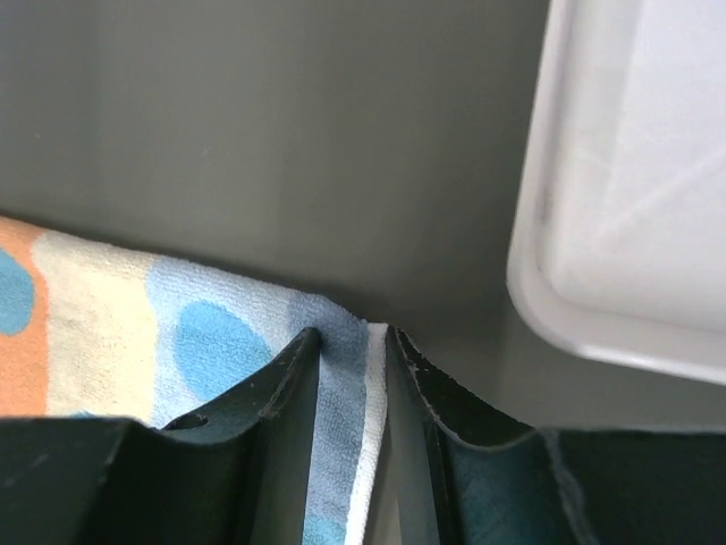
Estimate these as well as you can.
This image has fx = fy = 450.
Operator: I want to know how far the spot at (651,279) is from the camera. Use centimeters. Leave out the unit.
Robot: 11.8
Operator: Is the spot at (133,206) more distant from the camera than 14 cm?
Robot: yes
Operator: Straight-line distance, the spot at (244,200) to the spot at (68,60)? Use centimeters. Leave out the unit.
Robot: 10.2
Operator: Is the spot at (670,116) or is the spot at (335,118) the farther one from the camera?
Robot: spot at (335,118)
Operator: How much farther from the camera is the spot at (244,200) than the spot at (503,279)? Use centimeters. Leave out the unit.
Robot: 2.8
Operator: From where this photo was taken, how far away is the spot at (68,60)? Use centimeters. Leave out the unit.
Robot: 18.4
